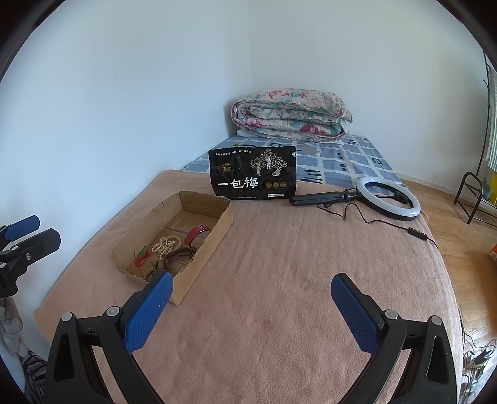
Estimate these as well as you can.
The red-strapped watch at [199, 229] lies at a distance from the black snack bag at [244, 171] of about 22.4 centimetres.
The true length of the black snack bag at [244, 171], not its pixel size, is 23.4 centimetres.
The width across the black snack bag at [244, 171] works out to 14.5 centimetres.
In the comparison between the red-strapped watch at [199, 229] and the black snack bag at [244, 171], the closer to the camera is the red-strapped watch.
